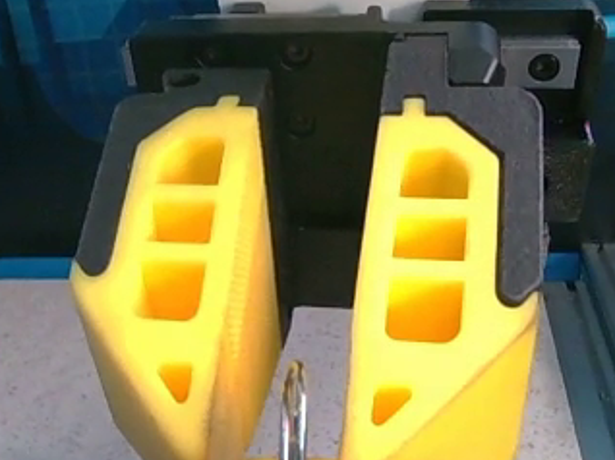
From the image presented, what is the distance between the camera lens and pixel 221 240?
113 millimetres

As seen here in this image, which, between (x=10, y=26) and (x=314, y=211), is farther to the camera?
(x=10, y=26)

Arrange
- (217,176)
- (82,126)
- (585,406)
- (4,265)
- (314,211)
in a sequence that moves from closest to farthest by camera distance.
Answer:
1. (217,176)
2. (314,211)
3. (585,406)
4. (82,126)
5. (4,265)

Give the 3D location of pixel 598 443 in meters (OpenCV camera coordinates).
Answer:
(0.184, 0.135, 0.482)

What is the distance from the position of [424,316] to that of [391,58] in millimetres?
48

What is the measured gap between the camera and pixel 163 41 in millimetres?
142

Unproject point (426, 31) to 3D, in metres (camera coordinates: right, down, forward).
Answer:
(0.021, -0.036, 0.136)

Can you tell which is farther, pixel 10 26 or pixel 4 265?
pixel 4 265

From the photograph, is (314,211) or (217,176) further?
(314,211)

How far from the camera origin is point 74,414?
1.822 ft

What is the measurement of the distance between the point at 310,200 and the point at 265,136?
1.15 inches

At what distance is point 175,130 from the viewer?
0.126 metres

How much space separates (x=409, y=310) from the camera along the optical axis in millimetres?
108

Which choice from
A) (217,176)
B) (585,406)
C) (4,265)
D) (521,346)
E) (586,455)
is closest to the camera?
(521,346)

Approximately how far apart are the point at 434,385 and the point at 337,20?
0.252 feet

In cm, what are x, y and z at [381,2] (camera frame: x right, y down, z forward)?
(1.5, -4.7, 15.6)

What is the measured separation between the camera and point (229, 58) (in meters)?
0.143

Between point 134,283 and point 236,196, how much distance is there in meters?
0.021

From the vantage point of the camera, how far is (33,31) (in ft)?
2.455

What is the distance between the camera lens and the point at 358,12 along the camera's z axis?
0.523 ft

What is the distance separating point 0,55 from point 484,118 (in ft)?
2.452

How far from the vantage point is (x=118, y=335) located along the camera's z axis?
106mm

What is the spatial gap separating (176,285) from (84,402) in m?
0.493
